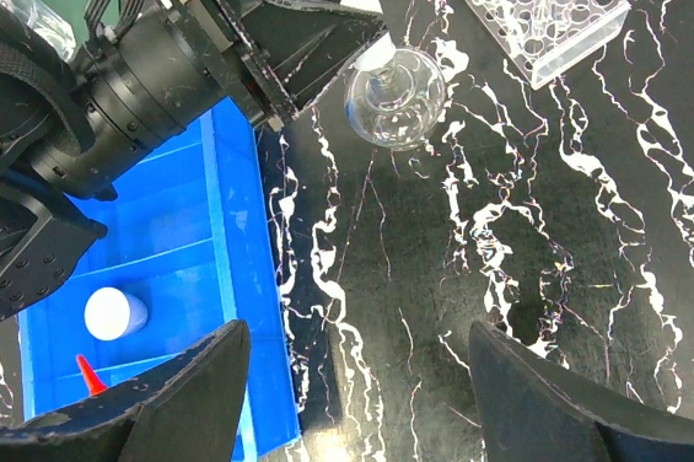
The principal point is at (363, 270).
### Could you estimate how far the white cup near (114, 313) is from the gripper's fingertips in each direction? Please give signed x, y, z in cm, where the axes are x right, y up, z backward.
(-21.4, -1.8, -26.5)

